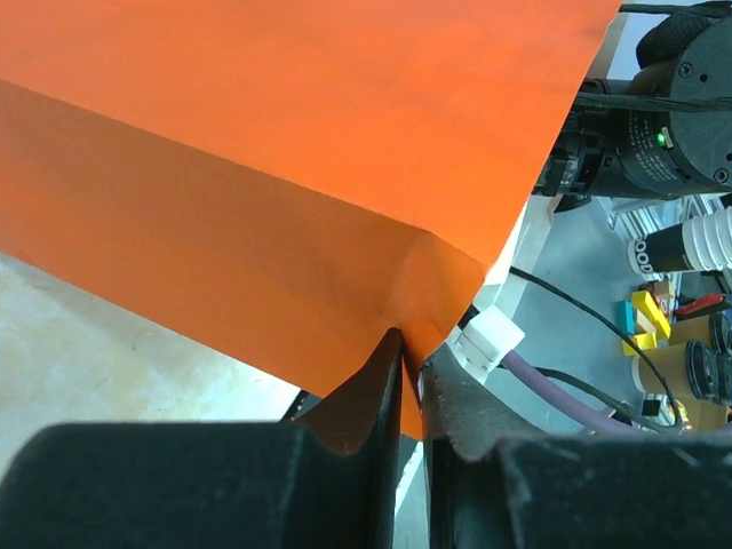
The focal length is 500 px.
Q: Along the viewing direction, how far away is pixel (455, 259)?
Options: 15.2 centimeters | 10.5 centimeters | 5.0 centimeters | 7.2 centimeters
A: 10.5 centimeters
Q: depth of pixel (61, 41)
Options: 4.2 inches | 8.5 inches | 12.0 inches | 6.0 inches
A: 6.0 inches
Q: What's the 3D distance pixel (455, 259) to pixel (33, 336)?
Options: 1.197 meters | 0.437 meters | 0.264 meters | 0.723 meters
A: 0.264 meters
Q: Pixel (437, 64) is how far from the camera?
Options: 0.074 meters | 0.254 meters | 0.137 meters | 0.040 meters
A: 0.137 meters
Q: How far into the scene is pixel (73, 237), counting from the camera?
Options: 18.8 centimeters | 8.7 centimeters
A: 18.8 centimeters
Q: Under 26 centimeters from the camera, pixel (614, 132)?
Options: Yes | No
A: Yes
